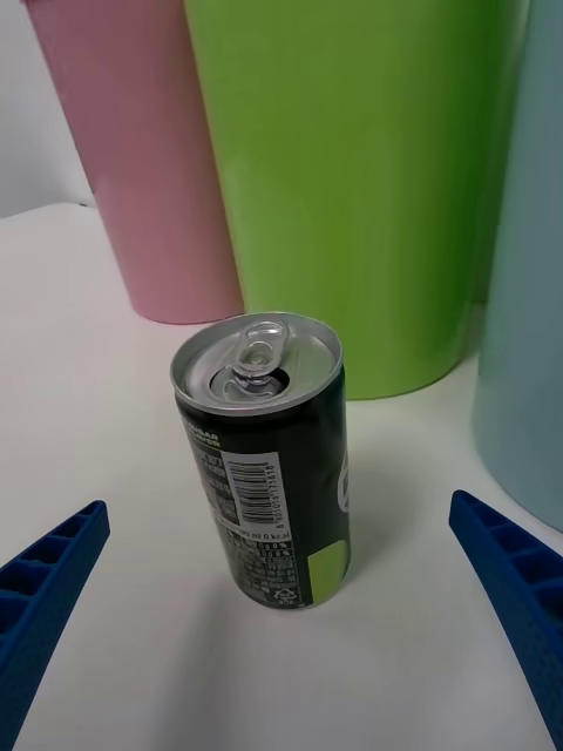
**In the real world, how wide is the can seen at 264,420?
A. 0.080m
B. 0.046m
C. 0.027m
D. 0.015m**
B. 0.046m

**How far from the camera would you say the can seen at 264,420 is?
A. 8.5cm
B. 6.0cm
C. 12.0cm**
C. 12.0cm

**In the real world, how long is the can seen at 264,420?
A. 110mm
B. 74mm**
A. 110mm

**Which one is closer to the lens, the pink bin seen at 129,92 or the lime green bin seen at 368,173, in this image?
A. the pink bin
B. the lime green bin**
B. the lime green bin

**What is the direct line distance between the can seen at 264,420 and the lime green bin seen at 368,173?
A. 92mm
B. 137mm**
B. 137mm

